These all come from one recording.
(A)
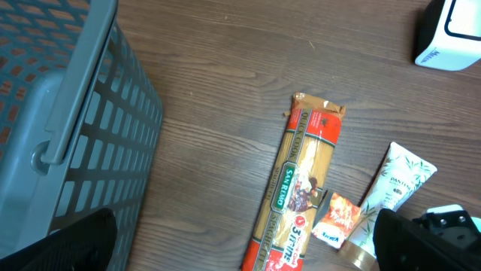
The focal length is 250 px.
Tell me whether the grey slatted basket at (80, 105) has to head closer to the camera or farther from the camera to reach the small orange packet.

farther

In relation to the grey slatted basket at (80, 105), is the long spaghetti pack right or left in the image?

right

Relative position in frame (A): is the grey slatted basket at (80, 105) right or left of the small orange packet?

left

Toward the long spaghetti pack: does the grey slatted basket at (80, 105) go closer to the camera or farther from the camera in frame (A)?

farther

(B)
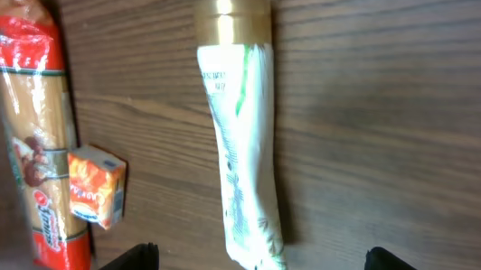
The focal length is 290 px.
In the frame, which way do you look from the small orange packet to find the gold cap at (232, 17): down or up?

up

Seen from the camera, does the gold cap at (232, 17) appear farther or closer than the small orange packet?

closer

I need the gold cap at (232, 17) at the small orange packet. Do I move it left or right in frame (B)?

left

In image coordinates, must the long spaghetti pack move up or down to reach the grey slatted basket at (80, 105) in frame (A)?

up

